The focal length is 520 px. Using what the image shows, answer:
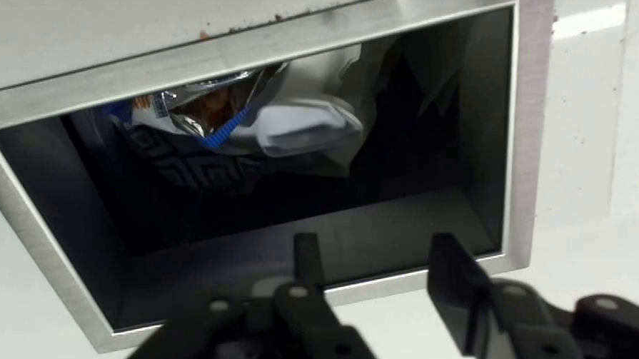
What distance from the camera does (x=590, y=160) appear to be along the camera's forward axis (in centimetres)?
30.0

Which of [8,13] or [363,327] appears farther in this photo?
[363,327]

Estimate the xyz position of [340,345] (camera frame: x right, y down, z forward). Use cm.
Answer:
(0.4, 3.1, 9.7)

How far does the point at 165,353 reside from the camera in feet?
0.32

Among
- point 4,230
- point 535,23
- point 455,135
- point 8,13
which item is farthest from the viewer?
point 455,135

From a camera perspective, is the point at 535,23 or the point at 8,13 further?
the point at 535,23

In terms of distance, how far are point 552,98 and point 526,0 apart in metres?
0.06

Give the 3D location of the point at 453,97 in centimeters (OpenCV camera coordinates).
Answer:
(8.3, -5.1, 34.0)

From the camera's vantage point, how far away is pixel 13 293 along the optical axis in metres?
0.30

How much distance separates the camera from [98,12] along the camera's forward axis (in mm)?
222

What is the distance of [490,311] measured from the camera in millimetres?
123

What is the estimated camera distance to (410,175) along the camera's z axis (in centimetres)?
38.1

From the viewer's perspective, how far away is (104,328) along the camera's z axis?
1.055 feet

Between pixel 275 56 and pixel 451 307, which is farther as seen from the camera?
pixel 275 56

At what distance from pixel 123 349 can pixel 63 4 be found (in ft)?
0.72

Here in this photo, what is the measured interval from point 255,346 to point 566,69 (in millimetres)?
221

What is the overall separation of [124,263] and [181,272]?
4.4 centimetres

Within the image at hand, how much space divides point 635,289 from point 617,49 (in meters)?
0.19

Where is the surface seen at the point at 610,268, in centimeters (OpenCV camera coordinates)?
(18.8, 5.9, 35.4)

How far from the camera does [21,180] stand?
0.853 ft

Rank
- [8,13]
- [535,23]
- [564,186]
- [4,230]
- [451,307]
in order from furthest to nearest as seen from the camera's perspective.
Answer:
[564,186] → [4,230] → [535,23] → [8,13] → [451,307]

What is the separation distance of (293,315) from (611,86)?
23.2cm

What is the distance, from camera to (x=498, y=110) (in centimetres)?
28.4
